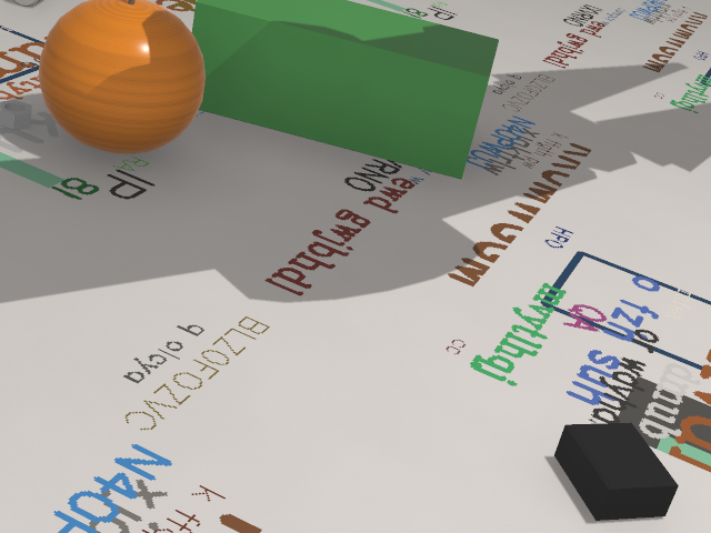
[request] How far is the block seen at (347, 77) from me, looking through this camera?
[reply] Its depth is about 19.9 inches.
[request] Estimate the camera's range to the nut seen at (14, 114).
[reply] Looks like 18.4 inches.
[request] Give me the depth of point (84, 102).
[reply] About 17.3 inches.
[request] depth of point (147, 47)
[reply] Maybe 17.2 inches.
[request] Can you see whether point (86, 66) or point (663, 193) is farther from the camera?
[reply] Farther: point (663, 193)
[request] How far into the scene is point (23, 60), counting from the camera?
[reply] Maybe 21.0 inches.
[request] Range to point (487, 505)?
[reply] Somewhere near 13.0 inches.
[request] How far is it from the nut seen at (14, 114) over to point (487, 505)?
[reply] Somewhere around 10.0 inches.
